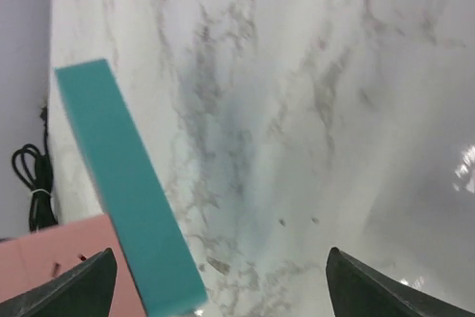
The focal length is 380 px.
Operator: Turn this picture upside down. Is the pink plug @ [54, 254] then on the left or right of the teal socket strip @ [126, 187]?
Robot: right
Operator: Which appears later when sweeping across the photo from right to left, the pink plug @ [54, 254] or the teal socket strip @ [126, 187]?
Robot: the pink plug
